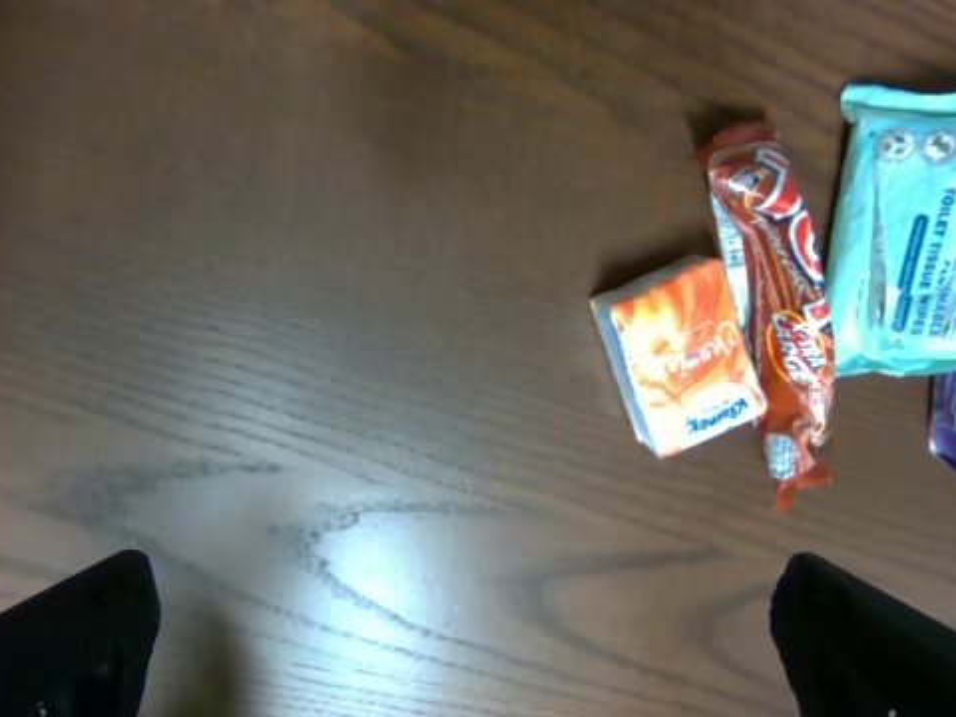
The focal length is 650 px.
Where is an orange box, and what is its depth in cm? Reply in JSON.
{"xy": [664, 317], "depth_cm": 25.9}
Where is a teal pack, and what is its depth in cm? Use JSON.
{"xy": [951, 152], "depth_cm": 24.8}
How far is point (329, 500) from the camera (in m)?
0.293
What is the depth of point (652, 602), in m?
0.323
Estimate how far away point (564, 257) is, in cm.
28.0
